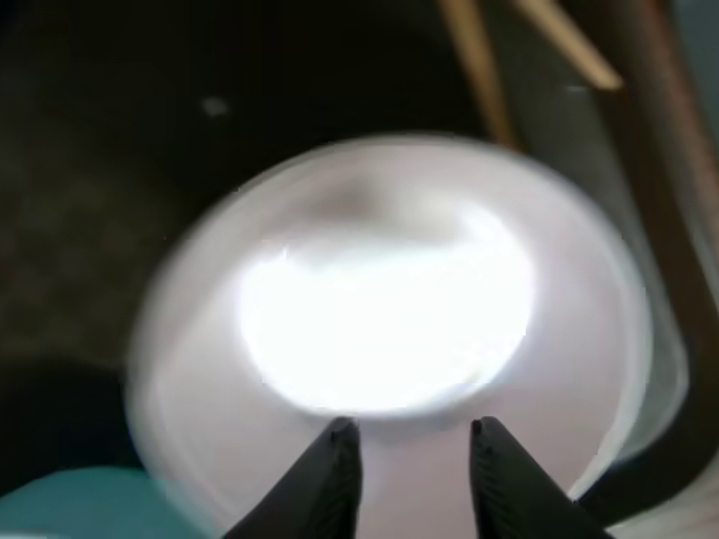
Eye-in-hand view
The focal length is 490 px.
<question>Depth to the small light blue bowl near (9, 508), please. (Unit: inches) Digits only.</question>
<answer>6.2</answer>
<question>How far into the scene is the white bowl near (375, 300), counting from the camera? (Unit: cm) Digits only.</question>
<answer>15.2</answer>
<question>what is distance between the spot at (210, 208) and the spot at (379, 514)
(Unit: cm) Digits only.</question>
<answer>10.7</answer>
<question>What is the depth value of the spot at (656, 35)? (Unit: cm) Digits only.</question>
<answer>13.6</answer>
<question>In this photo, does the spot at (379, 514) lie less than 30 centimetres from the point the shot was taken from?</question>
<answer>yes</answer>
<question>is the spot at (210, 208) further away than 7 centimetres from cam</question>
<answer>yes</answer>
